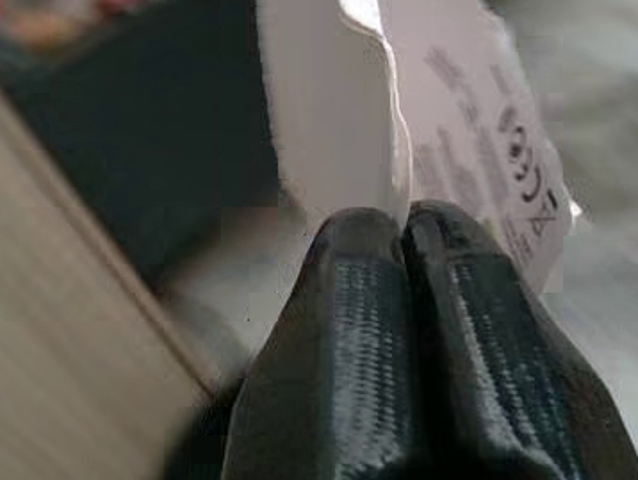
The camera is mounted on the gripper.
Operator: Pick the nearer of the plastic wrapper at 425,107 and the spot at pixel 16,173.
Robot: the plastic wrapper at 425,107
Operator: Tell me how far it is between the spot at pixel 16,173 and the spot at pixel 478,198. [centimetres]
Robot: 71.9 centimetres
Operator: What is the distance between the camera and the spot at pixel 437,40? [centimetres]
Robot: 14.5 centimetres
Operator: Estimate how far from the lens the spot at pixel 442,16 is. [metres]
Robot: 0.146 metres
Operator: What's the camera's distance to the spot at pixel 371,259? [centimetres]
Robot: 7.4 centimetres
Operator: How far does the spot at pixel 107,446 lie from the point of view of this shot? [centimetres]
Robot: 93.8 centimetres
